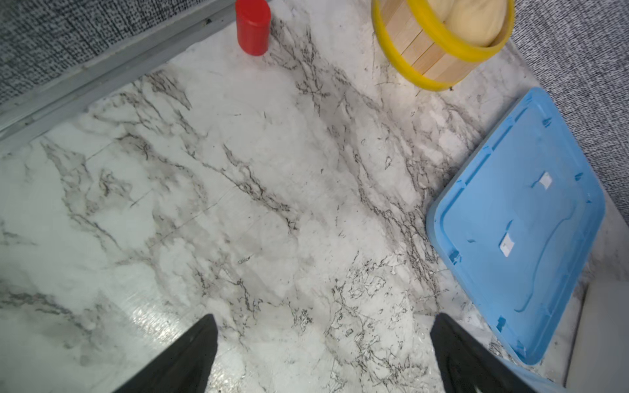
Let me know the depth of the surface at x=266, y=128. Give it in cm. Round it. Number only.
22
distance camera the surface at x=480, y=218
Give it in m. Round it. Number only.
0.29
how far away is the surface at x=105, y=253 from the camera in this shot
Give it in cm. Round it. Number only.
17
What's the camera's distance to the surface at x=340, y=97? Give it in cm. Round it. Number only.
25
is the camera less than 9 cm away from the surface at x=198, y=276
No
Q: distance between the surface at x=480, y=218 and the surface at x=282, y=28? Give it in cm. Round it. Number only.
32
